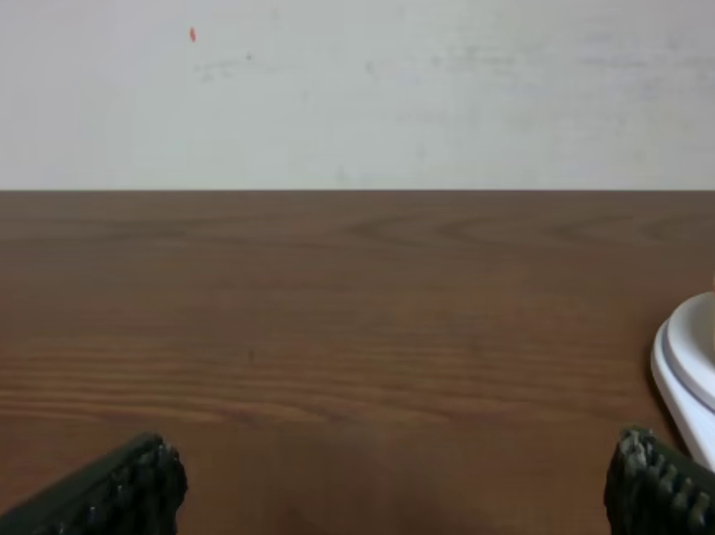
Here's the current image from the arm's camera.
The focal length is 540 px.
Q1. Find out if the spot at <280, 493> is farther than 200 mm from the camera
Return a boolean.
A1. true

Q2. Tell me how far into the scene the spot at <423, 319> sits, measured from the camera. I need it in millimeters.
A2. about 402 mm

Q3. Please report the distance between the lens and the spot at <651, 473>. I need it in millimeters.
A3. about 81 mm

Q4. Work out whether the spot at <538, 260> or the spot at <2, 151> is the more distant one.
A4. the spot at <2, 151>

